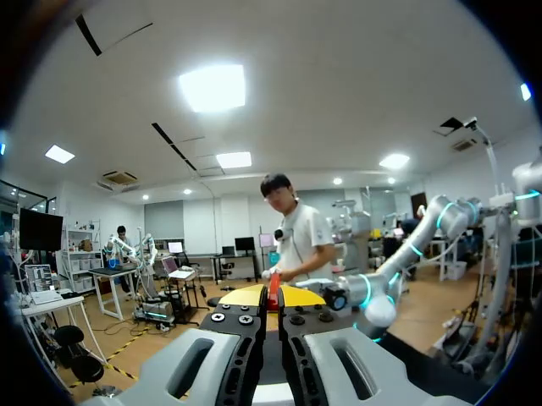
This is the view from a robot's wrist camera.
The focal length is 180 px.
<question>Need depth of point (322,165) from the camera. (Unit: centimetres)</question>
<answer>About 398.7 centimetres.</answer>
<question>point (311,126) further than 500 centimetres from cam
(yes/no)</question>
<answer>No.</answer>
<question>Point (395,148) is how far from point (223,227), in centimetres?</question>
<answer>Estimated: 494.1 centimetres.</answer>
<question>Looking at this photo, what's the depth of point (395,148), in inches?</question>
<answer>Roughly 117.8 inches from the viewpoint.</answer>
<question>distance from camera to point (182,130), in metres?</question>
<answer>Approximately 1.969 metres.</answer>
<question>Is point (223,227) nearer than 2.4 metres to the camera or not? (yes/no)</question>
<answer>No.</answer>
